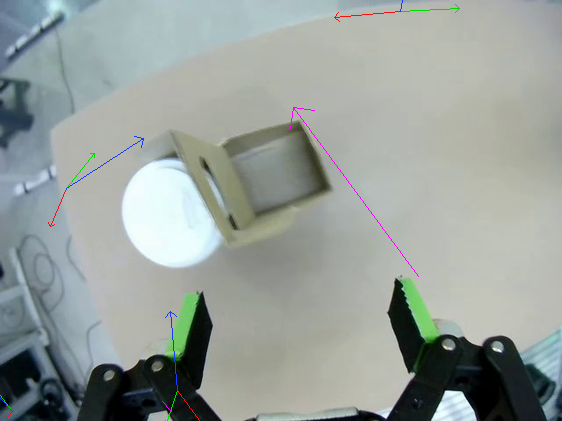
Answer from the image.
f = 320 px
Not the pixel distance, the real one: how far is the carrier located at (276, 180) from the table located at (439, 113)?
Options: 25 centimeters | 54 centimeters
25 centimeters
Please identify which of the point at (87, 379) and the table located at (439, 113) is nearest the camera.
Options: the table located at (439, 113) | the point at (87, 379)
the table located at (439, 113)
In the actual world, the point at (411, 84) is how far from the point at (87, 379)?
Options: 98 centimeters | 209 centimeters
209 centimeters
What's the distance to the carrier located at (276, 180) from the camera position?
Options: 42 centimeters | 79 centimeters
42 centimeters
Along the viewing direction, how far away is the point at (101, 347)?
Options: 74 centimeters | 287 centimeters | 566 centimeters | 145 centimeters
145 centimeters
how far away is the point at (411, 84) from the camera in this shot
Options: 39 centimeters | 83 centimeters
39 centimeters
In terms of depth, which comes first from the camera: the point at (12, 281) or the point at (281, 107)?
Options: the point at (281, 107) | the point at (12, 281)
the point at (281, 107)
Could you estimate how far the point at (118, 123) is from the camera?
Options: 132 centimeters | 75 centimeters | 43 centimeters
43 centimeters
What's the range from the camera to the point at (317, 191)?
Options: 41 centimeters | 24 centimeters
41 centimeters
